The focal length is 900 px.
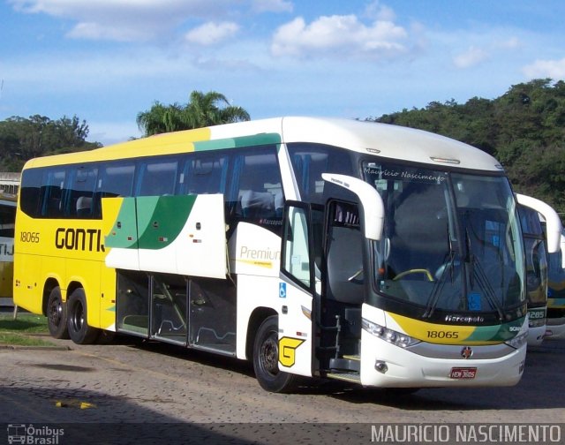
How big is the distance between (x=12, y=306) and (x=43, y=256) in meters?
9.06

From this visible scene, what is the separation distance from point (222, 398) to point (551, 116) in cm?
5503

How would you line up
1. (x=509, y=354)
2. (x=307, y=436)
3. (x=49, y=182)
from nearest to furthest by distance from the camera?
(x=307, y=436)
(x=509, y=354)
(x=49, y=182)

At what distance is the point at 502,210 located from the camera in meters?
11.4

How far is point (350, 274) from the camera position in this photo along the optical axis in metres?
11.1

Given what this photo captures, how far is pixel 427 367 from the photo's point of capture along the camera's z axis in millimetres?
10422

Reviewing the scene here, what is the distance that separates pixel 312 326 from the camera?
36.3 feet

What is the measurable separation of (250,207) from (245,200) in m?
0.15

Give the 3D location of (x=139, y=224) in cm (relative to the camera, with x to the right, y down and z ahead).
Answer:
(-239, 4, 1503)

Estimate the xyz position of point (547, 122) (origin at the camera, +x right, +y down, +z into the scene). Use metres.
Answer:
(18.20, -6.87, 61.47)

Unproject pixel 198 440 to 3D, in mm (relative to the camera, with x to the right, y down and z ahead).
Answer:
(-823, 2123, 8742)

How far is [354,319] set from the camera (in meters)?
11.2

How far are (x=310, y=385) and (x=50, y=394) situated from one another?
11.7ft

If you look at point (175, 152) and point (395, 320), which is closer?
point (395, 320)

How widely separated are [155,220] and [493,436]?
7.05m

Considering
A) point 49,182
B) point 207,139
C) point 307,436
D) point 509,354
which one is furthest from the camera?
point 49,182

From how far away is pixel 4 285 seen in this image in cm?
2539

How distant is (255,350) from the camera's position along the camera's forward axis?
1231cm

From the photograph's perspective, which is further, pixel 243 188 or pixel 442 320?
pixel 243 188

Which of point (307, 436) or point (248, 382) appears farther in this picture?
point (248, 382)

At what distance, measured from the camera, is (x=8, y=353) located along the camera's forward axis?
1462cm

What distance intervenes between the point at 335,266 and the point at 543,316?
310 inches

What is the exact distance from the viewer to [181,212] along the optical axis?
13789mm
